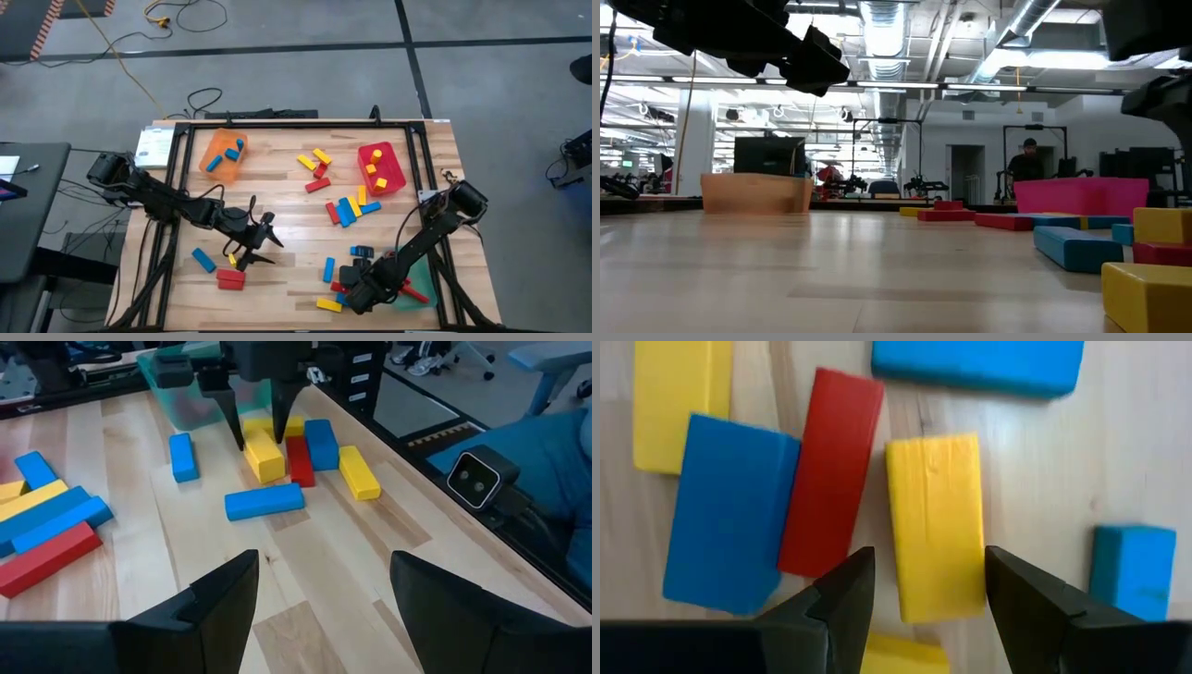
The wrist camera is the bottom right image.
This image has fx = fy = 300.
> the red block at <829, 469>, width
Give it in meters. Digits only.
0.024
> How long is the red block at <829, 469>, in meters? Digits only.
0.073
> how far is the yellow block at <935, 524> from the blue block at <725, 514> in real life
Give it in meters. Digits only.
0.066
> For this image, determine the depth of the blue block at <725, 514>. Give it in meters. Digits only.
0.093
